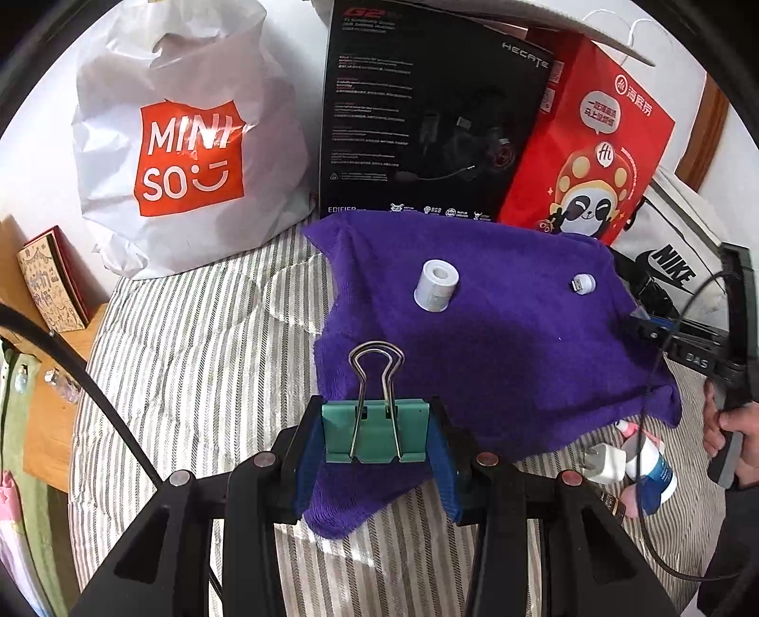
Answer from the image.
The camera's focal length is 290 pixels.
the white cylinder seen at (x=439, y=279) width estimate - 0.027 m
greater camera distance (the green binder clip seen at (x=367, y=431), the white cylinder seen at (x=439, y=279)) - the white cylinder
